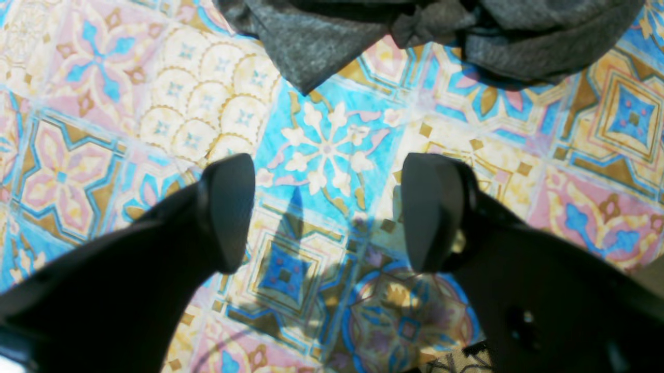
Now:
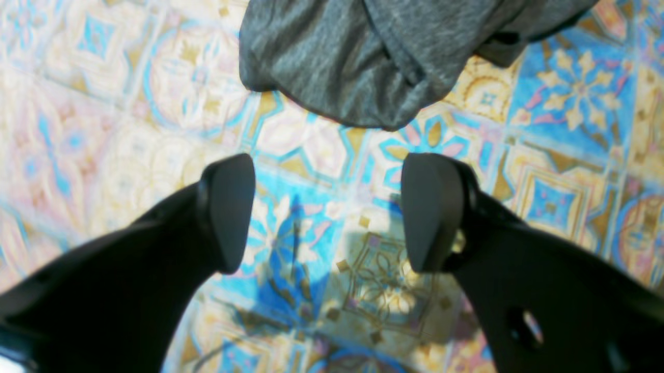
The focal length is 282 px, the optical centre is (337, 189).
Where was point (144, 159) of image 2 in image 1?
[194, 64]
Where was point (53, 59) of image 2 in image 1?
out of view
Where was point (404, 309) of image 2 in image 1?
hidden
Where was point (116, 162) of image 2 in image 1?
[166, 68]
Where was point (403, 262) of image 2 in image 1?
hidden
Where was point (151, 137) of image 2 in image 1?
[200, 41]
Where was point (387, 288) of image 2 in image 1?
hidden
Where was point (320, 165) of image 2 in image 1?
[378, 68]
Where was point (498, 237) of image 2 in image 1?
on the gripper
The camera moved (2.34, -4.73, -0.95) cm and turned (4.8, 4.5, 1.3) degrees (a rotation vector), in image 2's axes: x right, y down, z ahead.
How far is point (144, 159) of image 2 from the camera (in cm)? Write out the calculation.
In image 1: (194, 64)
Lens distortion: small
Without the rotation = (194, 64) rotated by (-4.8, -4.5, -1.3) degrees = (168, 90)
Parallax in y = 90 - 159 = -69 px
Pixels from centre = 90 - 189 = -99 px
Depth = (focal length * move down - pixels from centre * move ahead) / parallax = (282 * (-4.73) - (-99) * (-0.95)) / (-69) = (-1333.86 - 94.05) / (-69) = -1427.91 / (-69) = 20.7 cm
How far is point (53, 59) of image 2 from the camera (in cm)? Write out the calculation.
In image 1: out of view, so can't triangulate
Depth: about 21.2 cm
